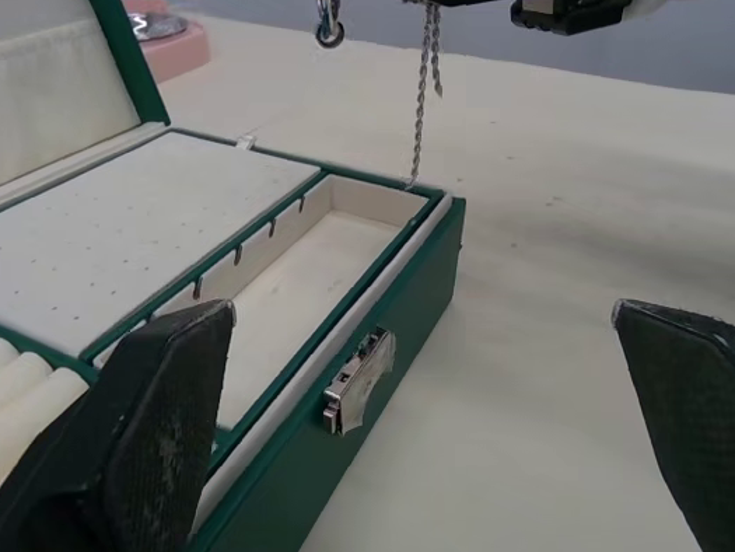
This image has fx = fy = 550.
- how about pixel (539, 255), is it farther than 10cm from the camera
- Yes.
- ok so pixel (52, 4) and the tray at pixel (140, 244), which one is further away from the camera in this shot
- Pixel (52, 4) is farther.
- Determine whether pixel (675, 402) or pixel (560, 275) is closer to the camera.
- Pixel (675, 402).
- Say the depth of pixel (157, 210).
- Somewhere near 23.9cm.
- Tell me the distance between the camera and pixel (704, 364).
- Looks like 7.4cm.
- what is distance of pixel (538, 259) to the camera
- The camera is 30.9cm from pixel (538, 259).
